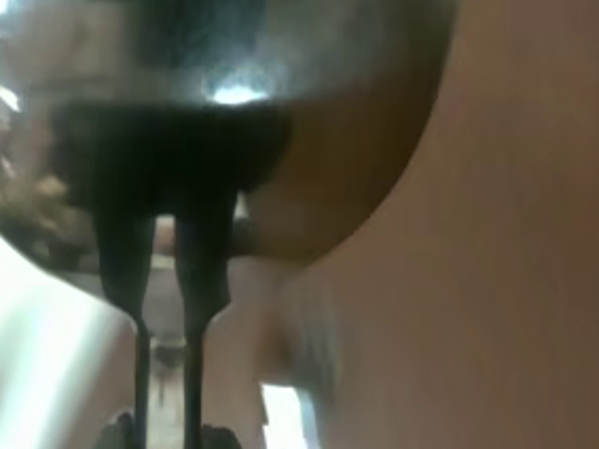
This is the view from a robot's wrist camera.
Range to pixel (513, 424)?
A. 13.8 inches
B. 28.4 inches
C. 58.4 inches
A. 13.8 inches
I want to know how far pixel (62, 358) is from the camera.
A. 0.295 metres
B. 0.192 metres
A. 0.295 metres
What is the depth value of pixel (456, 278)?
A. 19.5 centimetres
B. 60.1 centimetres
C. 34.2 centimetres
C. 34.2 centimetres
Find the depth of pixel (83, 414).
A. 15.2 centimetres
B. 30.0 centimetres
B. 30.0 centimetres
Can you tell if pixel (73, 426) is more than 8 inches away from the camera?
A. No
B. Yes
B. Yes
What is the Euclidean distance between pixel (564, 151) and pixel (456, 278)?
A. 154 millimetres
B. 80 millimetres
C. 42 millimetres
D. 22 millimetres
B. 80 millimetres
